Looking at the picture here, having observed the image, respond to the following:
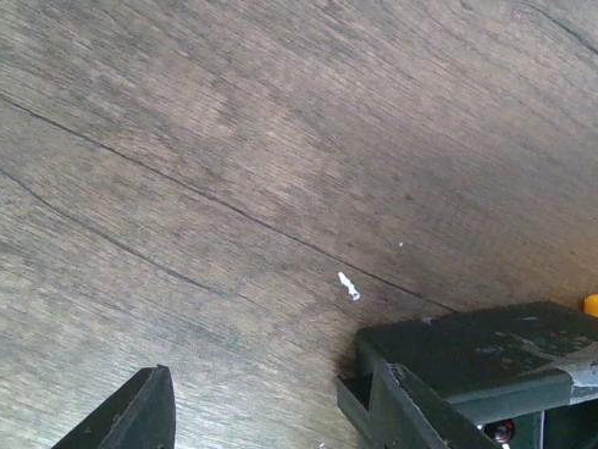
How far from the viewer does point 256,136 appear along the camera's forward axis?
7.23 inches

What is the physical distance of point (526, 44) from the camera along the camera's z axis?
21.4cm

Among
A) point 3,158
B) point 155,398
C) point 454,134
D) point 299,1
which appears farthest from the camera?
point 454,134

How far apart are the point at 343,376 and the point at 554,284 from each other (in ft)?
0.37

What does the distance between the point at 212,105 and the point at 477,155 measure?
118mm

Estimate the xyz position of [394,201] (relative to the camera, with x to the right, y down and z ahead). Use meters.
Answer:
(0.040, -0.010, 0.205)

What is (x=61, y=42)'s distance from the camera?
0.16m

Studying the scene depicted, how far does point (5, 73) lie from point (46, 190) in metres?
0.04

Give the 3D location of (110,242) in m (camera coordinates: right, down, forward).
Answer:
(-0.070, 0.007, 0.173)

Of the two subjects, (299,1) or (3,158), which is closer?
(3,158)

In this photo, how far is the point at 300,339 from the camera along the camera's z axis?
0.20 metres

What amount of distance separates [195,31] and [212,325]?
0.11m

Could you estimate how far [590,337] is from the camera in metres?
0.18

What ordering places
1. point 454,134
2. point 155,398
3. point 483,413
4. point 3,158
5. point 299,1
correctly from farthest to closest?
1. point 454,134
2. point 299,1
3. point 3,158
4. point 483,413
5. point 155,398

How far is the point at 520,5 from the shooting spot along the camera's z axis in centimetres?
21.0

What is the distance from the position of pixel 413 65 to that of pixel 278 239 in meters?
0.09

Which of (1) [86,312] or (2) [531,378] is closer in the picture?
(2) [531,378]

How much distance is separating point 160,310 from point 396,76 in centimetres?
13.3

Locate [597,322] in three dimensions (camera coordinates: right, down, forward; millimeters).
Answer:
(117, 39, 194)

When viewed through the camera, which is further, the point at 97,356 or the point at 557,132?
the point at 557,132

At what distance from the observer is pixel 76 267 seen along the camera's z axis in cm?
17.1

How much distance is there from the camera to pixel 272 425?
204 millimetres

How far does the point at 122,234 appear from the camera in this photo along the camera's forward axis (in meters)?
0.17
